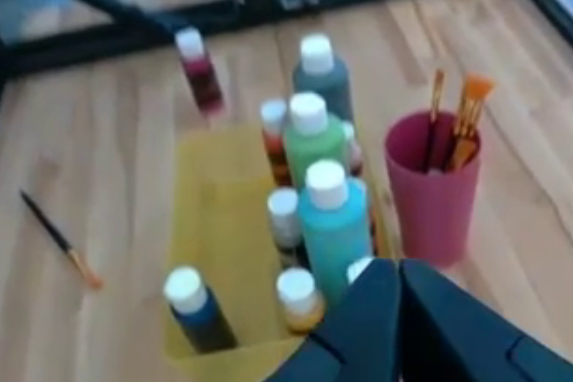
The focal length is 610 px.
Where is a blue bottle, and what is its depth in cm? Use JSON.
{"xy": [336, 220], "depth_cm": 42.0}
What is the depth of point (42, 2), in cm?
95.1
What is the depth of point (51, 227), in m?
0.628
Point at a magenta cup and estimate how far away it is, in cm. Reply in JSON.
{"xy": [435, 197], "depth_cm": 47.0}
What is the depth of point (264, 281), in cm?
55.9
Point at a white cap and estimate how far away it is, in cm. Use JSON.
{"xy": [326, 173], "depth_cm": 41.3}
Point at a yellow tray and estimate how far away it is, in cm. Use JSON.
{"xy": [223, 244], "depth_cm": 59.4}
